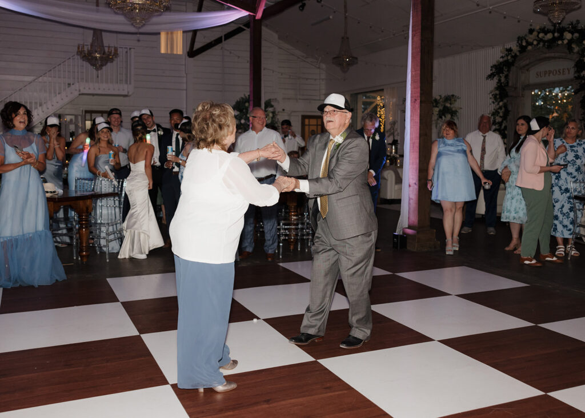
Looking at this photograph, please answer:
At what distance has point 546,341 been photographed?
344 centimetres

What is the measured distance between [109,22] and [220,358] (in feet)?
23.7

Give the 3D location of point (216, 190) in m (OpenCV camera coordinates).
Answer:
(-0.34, -0.08, 2.46)

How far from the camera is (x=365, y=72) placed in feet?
53.6

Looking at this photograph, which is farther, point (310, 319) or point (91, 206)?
point (91, 206)

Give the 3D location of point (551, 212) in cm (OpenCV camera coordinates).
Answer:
(266, 4, 572)

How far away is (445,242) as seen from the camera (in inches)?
275

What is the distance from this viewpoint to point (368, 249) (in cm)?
326

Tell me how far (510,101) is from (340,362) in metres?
10.5

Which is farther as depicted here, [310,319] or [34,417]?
[310,319]

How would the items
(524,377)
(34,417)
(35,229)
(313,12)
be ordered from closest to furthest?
1. (34,417)
2. (524,377)
3. (35,229)
4. (313,12)

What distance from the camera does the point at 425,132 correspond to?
6.43m

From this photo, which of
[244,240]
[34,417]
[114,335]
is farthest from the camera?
[244,240]

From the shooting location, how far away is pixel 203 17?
350 inches

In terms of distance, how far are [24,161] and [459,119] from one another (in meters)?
11.0

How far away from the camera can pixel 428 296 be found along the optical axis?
4484 mm

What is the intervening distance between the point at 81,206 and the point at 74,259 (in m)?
0.72

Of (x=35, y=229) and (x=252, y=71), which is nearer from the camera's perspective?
(x=35, y=229)

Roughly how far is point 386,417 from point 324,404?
289 mm

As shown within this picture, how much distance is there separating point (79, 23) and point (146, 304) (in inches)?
214

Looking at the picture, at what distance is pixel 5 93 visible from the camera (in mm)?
14133

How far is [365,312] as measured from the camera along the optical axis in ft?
11.0

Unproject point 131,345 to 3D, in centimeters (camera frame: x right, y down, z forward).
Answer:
(-96, 81, 329)
